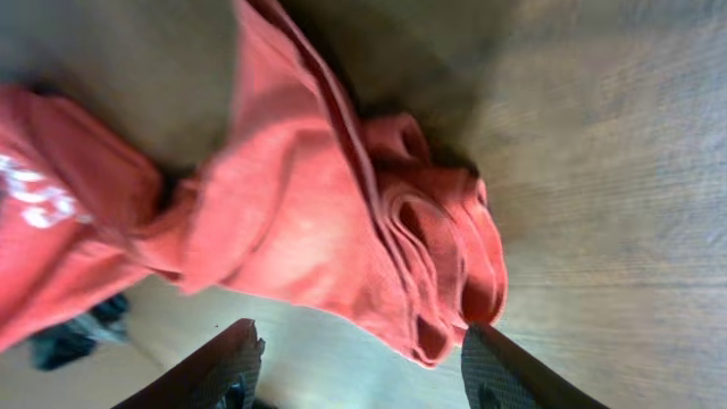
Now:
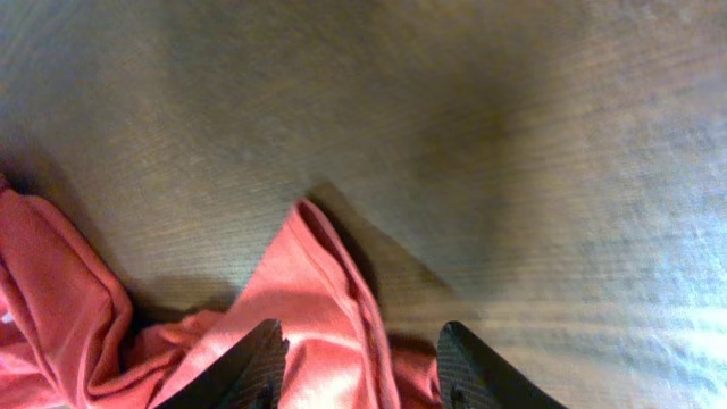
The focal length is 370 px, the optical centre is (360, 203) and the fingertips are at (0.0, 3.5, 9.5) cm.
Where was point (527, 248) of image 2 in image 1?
out of view
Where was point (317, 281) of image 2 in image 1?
[282, 67]
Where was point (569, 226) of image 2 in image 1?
out of view
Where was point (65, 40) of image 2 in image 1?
out of view
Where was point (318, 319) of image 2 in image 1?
[295, 113]
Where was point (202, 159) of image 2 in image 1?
out of view
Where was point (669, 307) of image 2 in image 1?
out of view
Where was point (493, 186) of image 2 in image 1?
out of view
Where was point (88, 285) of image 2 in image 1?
[121, 163]
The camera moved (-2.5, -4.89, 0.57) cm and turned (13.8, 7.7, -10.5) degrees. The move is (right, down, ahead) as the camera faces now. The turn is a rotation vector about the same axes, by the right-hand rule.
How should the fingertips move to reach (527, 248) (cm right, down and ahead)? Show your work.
Same point in image 1: out of view, so can't triangulate
Depth ≈ 9.5 cm
Right of the camera = (x - centre x) * depth / focal length = (527 - 360) * 9.5 / 370 = 4.3 cm
Down from the camera = (y - centre y) * depth / focal length = (248 - 203) * 9.5 / 370 = 1.2 cm
From the fingertips = (right, down, depth) - fingertips = (4.3, 1.2, 9.5) - (0.0, 3.5, 9.5) = (4.3, -2.3, 0.0) cm
Between the fingers? no
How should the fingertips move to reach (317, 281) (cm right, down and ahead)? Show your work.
Same point in image 1: (282, 67)
Lens distortion: small
With the camera's turn undone = (282, 67) rotated by (-13.8, -7.7, 10.5) degrees = (253, 143)
Parallax in y = 143 - 281 = -138 px
Pixels from centre = 143 - 203 = -60 px
Depth = (focal length * move down - pixels from centre * move ahead) / parallax = (370 * (-4.89) - (-60) * 0.57) / (-138) = (-1809.3 - (-34.2)) / (-138) = -1775.1 / (-138) = 12.9 cm
Right of the camera = (x - centre x) * depth / focal length = (317 - 360) * 12.9 / 370 = -1.5 cm
Down from the camera = (y - centre y) * depth / focal length = (281 - 203) * 12.9 / 370 = 2.7 cm
From the fingertips = (right, down, depth) - fingertips = (-1.5, 2.7, 12.9) - (0.0, 3.5, 9.5) = (-1.5, -0.8, 3.4) cm
Between the fingers? no
